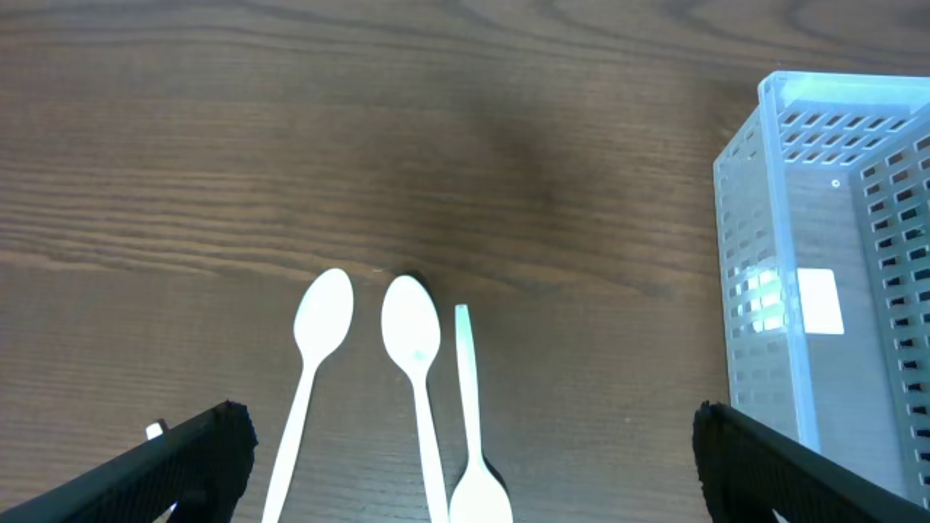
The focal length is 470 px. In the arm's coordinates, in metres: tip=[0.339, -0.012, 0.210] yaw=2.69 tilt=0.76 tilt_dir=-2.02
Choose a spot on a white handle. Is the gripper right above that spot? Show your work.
White handle: pixel (433, 484)
Spot straight below the gripper: (464, 417)
Offset right in the picture ~ -0.018 m
Offset up in the picture ~ -0.040 m
Picture right, in the arm's axes = (cos(yaw), sin(yaw)) = (cos(2.69), sin(2.69)) = (-0.900, 0.436)
Picture up, in the arm's axes = (-sin(yaw), cos(yaw)) = (-0.436, -0.900)
Move = offset right * picture right + offset up * picture up = -0.018 * (-0.900, 0.436) + (-0.040) * (-0.436, -0.900) = (0.034, 0.028) m
New position = tip + move = (0.339, -0.012) + (0.034, 0.028) = (0.373, 0.016) m
Distance to move = sqrt(0.034**2 + 0.028**2) = 0.044 m
Lined up (within 0.02 m)? 0.044 >= 0.02, so no
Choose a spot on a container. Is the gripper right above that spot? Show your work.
Container: pixel (821, 166)
Spot straight below the gripper: (464, 417)
Offset right in the picture ~ 0.261 m
Offset up in the picture ~ 0.179 m
Picture right, in the arm's axes = (cos(yaw), sin(yaw)) = (cos(2.69), sin(2.69)) = (-0.900, 0.436)
Picture up, in the arm's axes = (-sin(yaw), cos(yaw)) = (-0.436, -0.900)
Move = offset right * picture right + offset up * picture up = 0.261 * (-0.900, 0.436) + 0.179 * (-0.436, -0.900) = (-0.313, -0.047) m
New position = tip + move = (0.339, -0.012) + (-0.313, -0.047) = (0.026, -0.059) m
Distance to move = sqrt((-0.313)**2 + (-0.047)**2) = 0.317 m
Lined up (within 0.02 m)? 0.317 >= 0.02, so no
